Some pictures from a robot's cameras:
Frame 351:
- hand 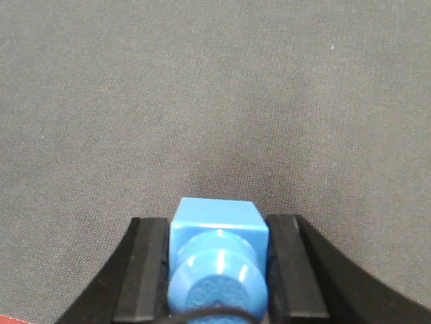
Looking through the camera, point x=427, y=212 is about 27.2 cm away.
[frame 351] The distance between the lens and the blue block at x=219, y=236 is 9.5 cm.
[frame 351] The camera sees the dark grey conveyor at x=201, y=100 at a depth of 30.7 cm.
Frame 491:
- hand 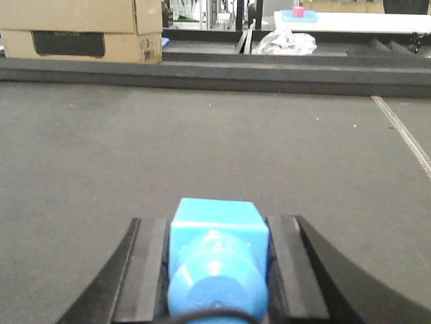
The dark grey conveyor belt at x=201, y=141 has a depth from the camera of 78.8 cm.
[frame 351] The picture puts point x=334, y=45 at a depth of 32.8 cm.
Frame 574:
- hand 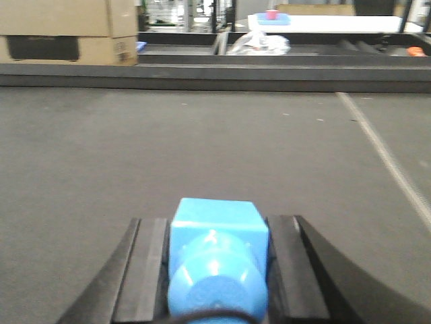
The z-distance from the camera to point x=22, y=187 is 65.4 cm.
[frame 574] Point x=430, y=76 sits 108.7 cm from the camera.
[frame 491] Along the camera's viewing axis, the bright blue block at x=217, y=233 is 10.2 cm out.
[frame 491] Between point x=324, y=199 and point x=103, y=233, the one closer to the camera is point x=103, y=233.
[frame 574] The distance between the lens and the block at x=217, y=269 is 8.8 cm.
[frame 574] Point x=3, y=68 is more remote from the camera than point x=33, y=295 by 67.7 cm.
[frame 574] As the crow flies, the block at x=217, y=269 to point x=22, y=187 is 68.1 cm.
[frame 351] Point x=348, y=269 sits 8.1 cm from the camera.
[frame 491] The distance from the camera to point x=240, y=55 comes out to 123.6 cm.
